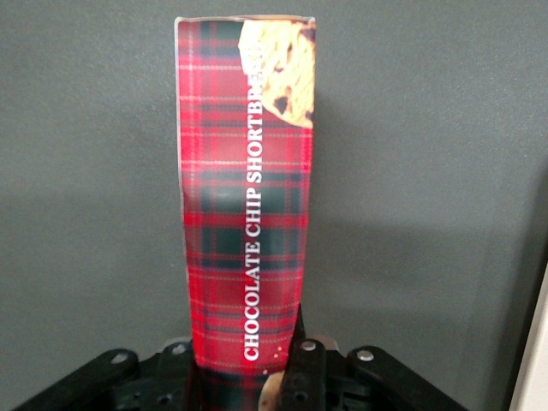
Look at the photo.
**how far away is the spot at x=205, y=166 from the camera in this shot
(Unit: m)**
0.090 metres

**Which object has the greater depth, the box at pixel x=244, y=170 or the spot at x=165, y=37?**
The spot at x=165, y=37

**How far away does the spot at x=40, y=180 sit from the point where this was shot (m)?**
0.173 metres

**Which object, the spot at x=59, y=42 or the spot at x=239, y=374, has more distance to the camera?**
The spot at x=59, y=42

